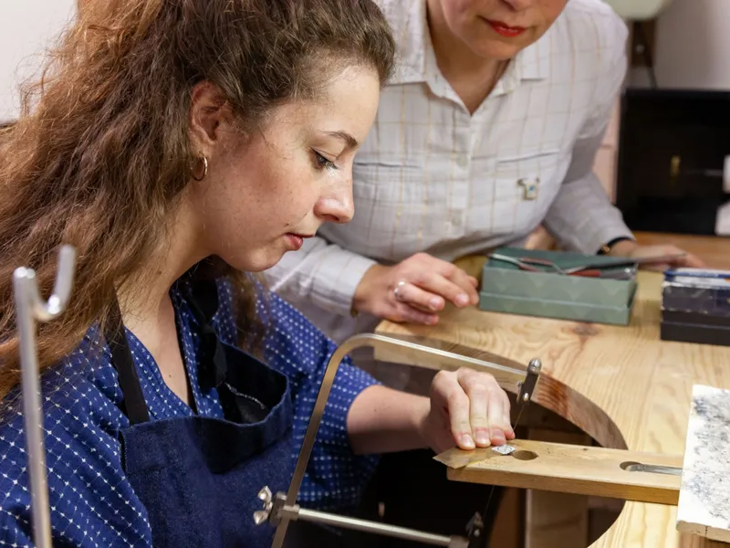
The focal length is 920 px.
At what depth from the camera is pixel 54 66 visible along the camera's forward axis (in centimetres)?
98

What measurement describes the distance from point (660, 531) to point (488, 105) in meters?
0.89

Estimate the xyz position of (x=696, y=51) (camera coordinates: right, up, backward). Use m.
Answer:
(1.03, 0.69, -2.86)

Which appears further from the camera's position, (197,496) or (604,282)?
(604,282)

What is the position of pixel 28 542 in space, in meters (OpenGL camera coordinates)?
(-0.29, -0.23, -0.80)

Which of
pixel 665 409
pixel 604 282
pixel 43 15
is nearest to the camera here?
pixel 665 409

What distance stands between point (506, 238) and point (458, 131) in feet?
0.78

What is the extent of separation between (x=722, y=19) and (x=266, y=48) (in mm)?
2298

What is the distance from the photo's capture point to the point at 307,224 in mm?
995

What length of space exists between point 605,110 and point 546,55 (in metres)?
0.22

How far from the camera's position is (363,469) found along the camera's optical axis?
4.38 feet

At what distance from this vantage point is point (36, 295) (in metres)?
0.46

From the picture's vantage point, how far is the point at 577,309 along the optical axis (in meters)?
1.40

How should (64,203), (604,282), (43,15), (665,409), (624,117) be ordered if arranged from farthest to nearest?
(43,15) → (624,117) → (604,282) → (665,409) → (64,203)

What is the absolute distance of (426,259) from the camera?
144 centimetres

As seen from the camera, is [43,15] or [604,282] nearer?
[604,282]

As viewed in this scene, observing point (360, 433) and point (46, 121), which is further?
point (360, 433)

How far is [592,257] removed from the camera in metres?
1.47

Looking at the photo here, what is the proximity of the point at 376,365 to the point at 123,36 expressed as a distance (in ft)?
2.78

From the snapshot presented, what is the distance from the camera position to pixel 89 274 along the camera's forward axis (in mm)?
884

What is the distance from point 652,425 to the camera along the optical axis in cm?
107

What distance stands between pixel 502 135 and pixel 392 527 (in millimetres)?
789

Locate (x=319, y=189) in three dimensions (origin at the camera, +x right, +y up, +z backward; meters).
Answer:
(-0.05, 0.09, -0.98)
